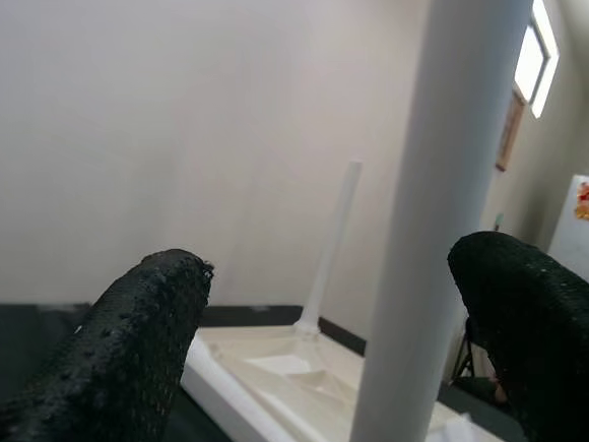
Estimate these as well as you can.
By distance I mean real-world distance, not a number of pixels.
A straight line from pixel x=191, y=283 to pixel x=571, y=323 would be 7.1 cm long.
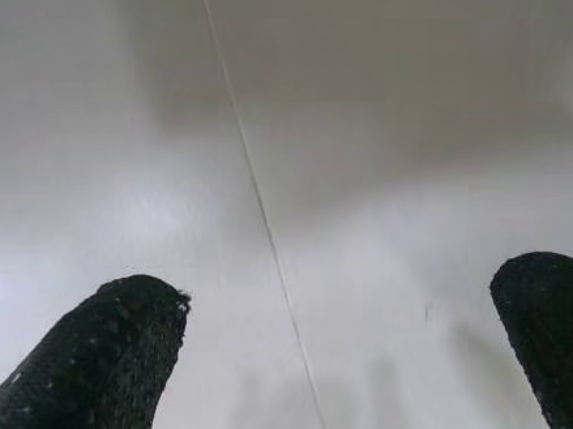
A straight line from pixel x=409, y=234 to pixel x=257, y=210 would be 9.9 cm long.
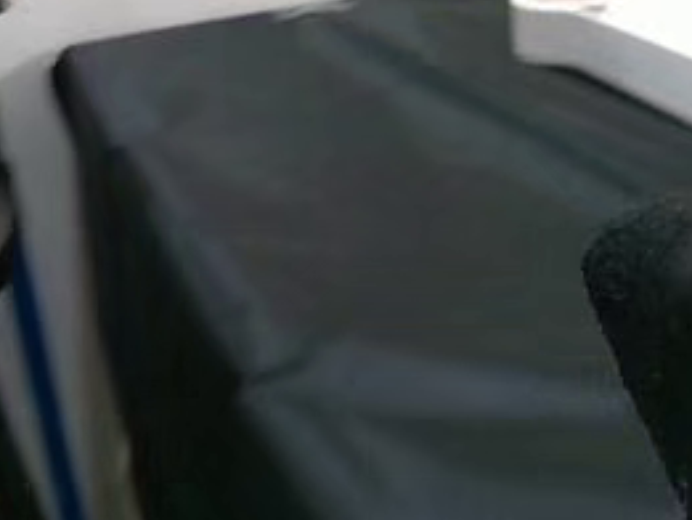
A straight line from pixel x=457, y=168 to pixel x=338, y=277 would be 12.4 cm long.
